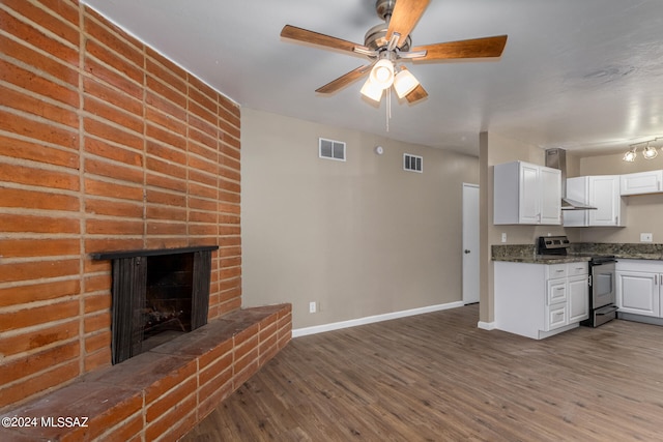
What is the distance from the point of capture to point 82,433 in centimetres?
133

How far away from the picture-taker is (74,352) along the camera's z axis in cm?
165

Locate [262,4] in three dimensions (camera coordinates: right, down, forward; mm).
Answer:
(-380, -1195, 1750)

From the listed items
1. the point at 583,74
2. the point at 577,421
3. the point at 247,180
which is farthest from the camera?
the point at 247,180

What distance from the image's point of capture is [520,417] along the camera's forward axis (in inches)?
82.7

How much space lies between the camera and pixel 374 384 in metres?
2.55

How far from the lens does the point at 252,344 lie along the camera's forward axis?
8.87ft

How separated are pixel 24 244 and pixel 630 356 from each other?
4802mm

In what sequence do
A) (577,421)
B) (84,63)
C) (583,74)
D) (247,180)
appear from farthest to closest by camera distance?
(247,180), (583,74), (577,421), (84,63)

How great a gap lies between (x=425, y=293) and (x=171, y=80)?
4.12 m

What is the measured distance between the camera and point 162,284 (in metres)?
2.43

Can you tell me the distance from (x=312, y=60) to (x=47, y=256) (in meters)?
2.00

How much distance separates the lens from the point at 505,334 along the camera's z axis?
12.4 feet

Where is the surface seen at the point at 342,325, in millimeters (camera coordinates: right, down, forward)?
(136, 1306, 3957)

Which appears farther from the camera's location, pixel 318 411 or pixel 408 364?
pixel 408 364

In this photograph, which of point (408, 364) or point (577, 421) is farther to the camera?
point (408, 364)

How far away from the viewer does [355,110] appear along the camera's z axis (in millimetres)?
3365

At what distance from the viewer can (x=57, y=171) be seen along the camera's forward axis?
1.59 meters

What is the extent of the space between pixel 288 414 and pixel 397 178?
3.27 metres

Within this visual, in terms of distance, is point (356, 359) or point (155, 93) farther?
point (356, 359)

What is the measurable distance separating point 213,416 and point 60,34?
2386 mm

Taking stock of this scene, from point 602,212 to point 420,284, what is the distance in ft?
9.67

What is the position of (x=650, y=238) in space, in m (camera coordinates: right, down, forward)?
(4.69, 0.26, 4.67)
